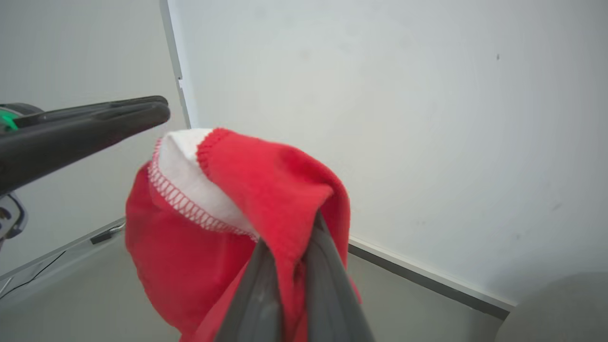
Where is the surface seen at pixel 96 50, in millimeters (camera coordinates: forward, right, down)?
(604, -583, -393)

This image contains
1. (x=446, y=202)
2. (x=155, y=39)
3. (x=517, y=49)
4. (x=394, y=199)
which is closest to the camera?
(x=517, y=49)

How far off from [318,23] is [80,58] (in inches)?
25.45

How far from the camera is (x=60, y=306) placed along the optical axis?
583 mm

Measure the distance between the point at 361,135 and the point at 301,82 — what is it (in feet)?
0.70

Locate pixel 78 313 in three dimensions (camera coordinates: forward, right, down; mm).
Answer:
(577, -605, 330)

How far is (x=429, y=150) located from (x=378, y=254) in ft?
1.11

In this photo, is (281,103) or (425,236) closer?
(425,236)

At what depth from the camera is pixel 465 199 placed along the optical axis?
0.50 m

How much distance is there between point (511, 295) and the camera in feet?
1.71

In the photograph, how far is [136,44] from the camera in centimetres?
67.2

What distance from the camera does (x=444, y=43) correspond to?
0.41 metres

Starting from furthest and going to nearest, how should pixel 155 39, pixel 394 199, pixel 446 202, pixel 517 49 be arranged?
pixel 155 39
pixel 394 199
pixel 446 202
pixel 517 49

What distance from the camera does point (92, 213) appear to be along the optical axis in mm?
731

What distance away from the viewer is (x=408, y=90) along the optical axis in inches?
18.57

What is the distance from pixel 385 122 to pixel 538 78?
265 millimetres

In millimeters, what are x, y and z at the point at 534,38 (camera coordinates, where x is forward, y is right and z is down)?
(336, 366, -242)

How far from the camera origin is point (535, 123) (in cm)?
38.0

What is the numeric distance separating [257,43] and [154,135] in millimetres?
479

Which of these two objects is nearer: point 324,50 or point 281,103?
point 324,50

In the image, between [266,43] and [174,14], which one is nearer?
[266,43]

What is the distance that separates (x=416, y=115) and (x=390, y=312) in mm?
497

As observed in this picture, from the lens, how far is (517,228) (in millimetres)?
461
